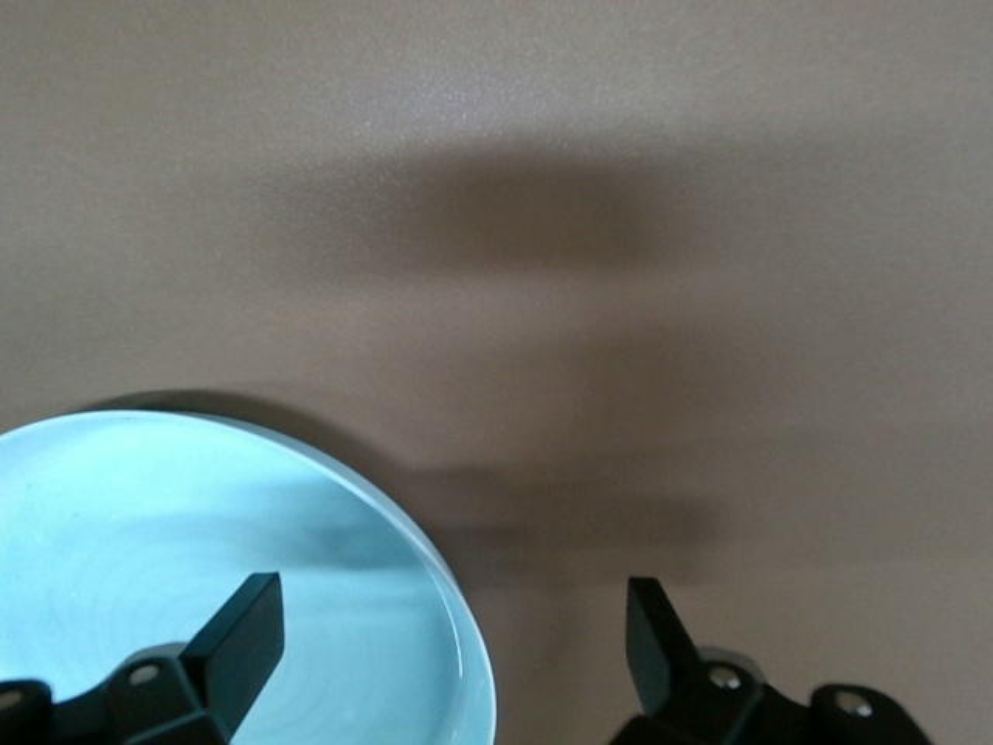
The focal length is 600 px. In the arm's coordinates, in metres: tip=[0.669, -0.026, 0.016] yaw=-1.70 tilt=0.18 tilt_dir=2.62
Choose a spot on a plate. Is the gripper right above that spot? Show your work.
Plate: pixel (202, 590)
Going straight down, the gripper lands at: (468, 552)
Error right in the image ~ -0.086 m
Error up in the image ~ -0.015 m
Image right, in the arm's axes = (cos(yaw), sin(yaw)) = (cos(-1.70), sin(-1.70)) = (-0.129, -0.992)
Image up, in the arm's axes = (-sin(yaw), cos(yaw)) = (0.992, -0.129)
Move = error right * image right + error up * image up = -0.086 * (-0.129, -0.992) + (-0.015) * (0.992, -0.129) = (-0.004, 0.087) m
Target = tip + move = (0.669, -0.026) + (-0.004, 0.087) = (0.665, 0.061) m
Distance to move = sqrt((-0.004)**2 + 0.087**2) = 0.087 m
Lined up (within 0.02 m)? 0.087 >= 0.02, so no
